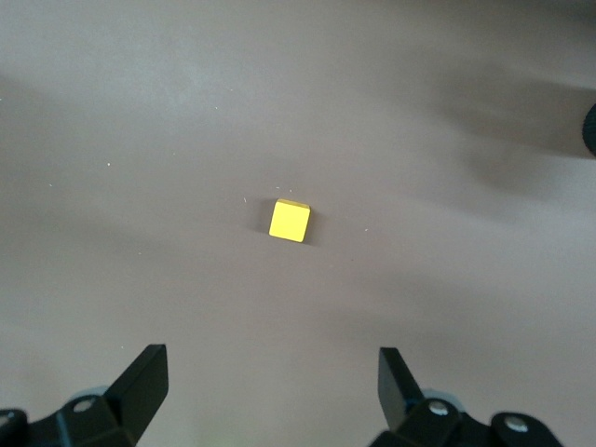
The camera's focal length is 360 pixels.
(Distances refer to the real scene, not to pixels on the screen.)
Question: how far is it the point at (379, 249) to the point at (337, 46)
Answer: Approximately 308 millimetres

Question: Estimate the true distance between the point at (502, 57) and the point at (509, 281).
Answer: Approximately 338 millimetres

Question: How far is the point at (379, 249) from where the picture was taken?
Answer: Approximately 566 millimetres

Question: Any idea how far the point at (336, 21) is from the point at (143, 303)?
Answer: Approximately 530 millimetres

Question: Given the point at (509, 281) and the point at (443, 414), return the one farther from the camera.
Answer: The point at (509, 281)

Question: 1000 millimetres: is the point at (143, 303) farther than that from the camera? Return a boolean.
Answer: False

